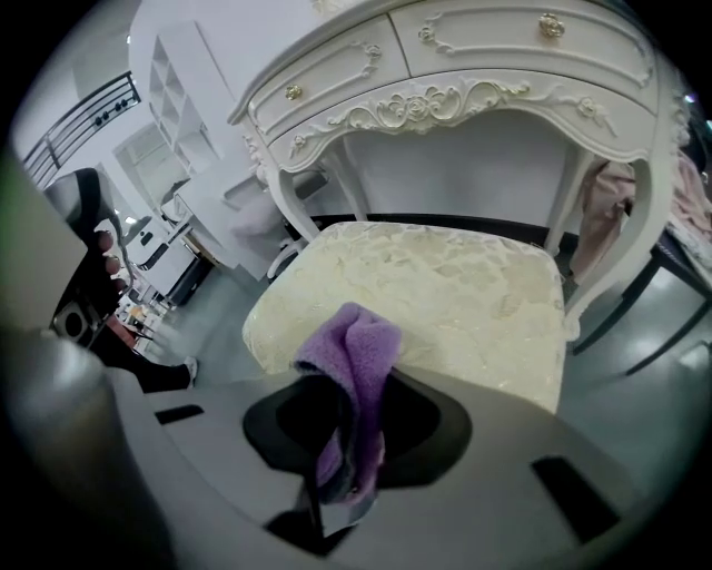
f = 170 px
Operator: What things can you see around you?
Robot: A purple cloth, a carved white table with drawers, a cream patterned seat, white shelves, a dark railing and some pink fabric on a dark chair.
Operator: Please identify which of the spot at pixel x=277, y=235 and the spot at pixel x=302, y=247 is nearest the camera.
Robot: spot at pixel x=302, y=247
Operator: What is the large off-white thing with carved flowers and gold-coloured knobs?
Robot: An ornate table with drawers
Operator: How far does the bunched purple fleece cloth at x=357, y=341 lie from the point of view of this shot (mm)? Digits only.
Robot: 97
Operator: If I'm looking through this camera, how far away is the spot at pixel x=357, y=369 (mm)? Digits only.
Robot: 92
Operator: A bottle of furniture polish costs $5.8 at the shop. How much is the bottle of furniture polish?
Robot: $5.8
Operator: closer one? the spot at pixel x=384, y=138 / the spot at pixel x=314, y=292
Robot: spot at pixel x=314, y=292
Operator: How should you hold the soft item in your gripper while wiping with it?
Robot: Firmly, keeping it bunched
